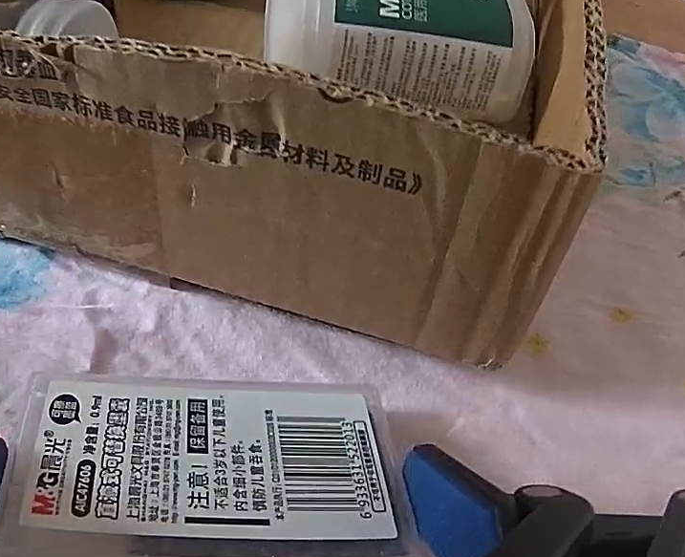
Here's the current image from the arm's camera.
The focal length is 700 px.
[request] Point <347, 282> closer than point <178, 129>? Answer in JSON.
[reply] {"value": false}
[request] What's the distance between point <310, 427> and point <178, 129> (cm)? Answer in JSON.
[reply] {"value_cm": 7.1}
[request] Give me the depth of point <490, 443>. Answer in cm. Answer in JSON.
[reply] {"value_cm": 18.4}
[request] What's the distance between point <336, 447> and point <490, 443> (cm)? Answer in JSON.
[reply] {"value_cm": 6.0}
[request] Work out which of point <320, 20> and point <336, 447> is closer to the camera. Answer in JSON.
[reply] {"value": "point <336, 447>"}
[request] Tell which is farther away: point <429, 348> or point <310, 427>. Answer in JSON.
[reply] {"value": "point <429, 348>"}
[request] Judging from the image, how far is point <320, 20> from point <429, 348> (cm)? Answer in JSON.
[reply] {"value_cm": 9.8}
